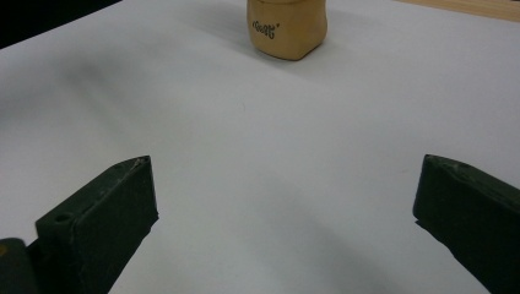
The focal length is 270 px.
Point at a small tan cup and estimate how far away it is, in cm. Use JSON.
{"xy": [286, 21], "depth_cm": 24.6}
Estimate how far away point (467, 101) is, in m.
0.201
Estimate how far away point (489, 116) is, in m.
0.188
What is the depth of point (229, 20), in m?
0.374
